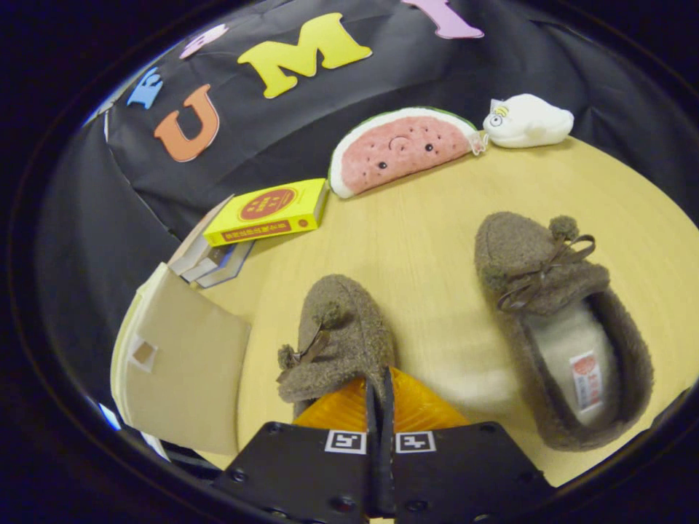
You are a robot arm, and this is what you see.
distance from the yellow carton seen at 270,211 to pixel 425,224	12.2 in
the yellow carton seen at 270,211 range from camera	17.5 in
range to the round pale wooden table seen at 419,225	11.4 in
pixel 328,113/the white plush seen at 528,120 farther from lens	pixel 328,113
